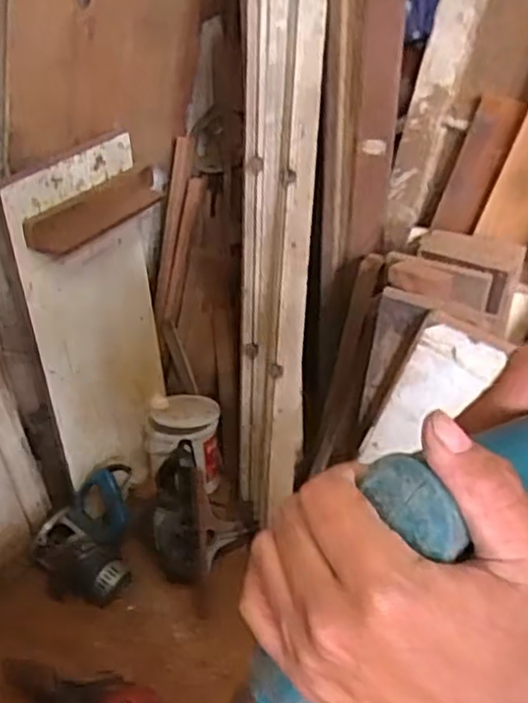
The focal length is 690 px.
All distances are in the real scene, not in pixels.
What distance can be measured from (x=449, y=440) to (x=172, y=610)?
1.41 m

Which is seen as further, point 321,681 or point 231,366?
point 231,366

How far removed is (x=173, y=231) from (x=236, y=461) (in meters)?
0.62

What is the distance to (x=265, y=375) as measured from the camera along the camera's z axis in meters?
1.52

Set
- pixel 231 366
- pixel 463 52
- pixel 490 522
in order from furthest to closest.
pixel 231 366, pixel 463 52, pixel 490 522

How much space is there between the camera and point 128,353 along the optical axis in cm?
161.6

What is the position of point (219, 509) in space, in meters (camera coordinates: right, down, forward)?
(-0.104, 0.353, 1.534)

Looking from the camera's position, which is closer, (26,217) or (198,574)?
(26,217)

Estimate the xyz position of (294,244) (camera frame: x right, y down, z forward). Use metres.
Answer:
(0.057, -0.223, 1.476)

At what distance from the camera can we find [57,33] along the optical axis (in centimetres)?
146.1

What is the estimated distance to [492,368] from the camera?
129.6cm

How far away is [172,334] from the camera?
5.823 feet

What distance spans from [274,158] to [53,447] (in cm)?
90.8

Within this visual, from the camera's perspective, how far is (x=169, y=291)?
5.855 ft

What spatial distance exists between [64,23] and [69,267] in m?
0.53

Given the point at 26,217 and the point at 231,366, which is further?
the point at 231,366

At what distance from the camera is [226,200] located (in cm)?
182.3

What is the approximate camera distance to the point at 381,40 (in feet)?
5.09

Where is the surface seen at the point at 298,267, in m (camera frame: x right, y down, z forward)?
(0.067, -0.180, 1.511)

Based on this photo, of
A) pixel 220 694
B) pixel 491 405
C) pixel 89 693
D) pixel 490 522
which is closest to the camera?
pixel 490 522

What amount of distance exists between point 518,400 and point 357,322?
52.54 inches

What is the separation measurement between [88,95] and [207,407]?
0.85 m

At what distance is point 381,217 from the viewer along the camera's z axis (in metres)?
1.77
